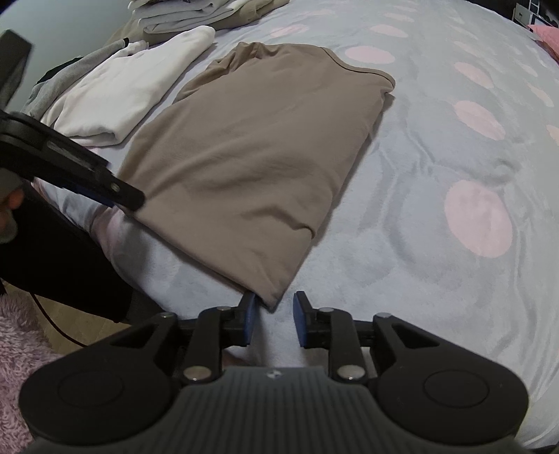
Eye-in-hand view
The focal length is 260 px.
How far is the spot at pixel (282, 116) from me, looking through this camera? approx. 21.1cm
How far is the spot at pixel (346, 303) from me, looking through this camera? approx. 16.0cm
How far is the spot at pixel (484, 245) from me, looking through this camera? approx. 15.5cm
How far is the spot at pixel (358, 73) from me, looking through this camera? approx. 23.3cm
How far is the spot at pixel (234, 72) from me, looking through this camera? approx. 25.5cm
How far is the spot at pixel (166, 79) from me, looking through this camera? approx. 30.1cm
